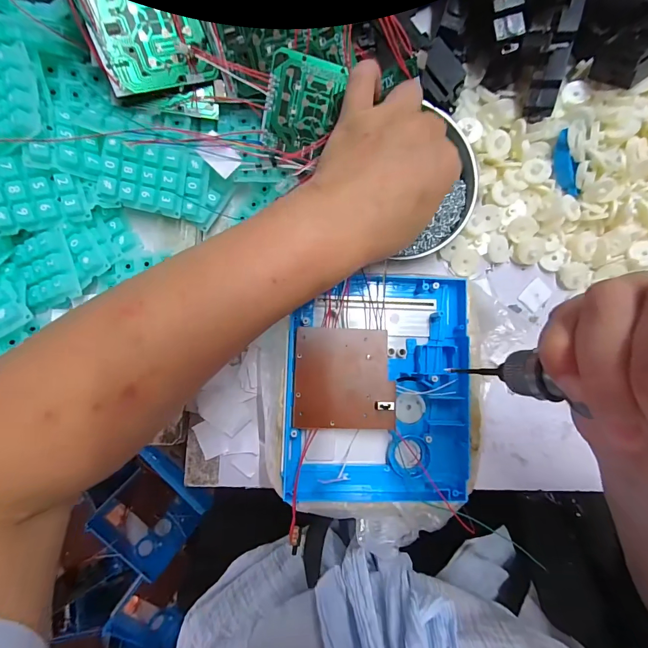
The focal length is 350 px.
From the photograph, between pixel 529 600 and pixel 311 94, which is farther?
pixel 529 600

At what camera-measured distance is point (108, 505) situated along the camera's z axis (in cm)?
52.5

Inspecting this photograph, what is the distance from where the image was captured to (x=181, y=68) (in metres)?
0.25

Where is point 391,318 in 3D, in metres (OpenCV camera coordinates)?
(0.052, -0.004, 0.272)

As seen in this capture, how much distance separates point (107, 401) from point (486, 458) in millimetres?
292

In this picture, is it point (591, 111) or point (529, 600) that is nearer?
point (591, 111)

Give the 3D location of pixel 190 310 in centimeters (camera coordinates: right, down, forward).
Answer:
(-6.1, -0.6, 16.1)

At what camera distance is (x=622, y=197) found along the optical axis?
29.8cm

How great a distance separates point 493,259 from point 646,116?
0.17m

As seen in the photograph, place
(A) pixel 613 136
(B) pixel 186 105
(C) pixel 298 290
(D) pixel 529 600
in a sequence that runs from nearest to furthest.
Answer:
(C) pixel 298 290 < (B) pixel 186 105 < (A) pixel 613 136 < (D) pixel 529 600

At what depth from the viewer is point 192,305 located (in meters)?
0.16

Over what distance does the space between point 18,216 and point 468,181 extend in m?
0.34

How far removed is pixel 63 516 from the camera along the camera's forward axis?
17.4cm

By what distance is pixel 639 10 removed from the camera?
282mm

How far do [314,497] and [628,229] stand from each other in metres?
0.34

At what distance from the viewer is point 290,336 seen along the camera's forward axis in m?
0.26

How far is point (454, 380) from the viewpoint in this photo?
0.878ft

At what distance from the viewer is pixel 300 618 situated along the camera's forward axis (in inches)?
8.11

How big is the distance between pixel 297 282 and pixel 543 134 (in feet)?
0.91

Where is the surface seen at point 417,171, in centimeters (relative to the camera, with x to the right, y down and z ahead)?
(5.2, -8.6, 19.8)

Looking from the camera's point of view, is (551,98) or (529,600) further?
(529,600)

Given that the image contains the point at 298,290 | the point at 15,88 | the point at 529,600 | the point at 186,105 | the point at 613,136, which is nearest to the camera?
the point at 298,290

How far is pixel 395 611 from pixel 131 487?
49.9cm
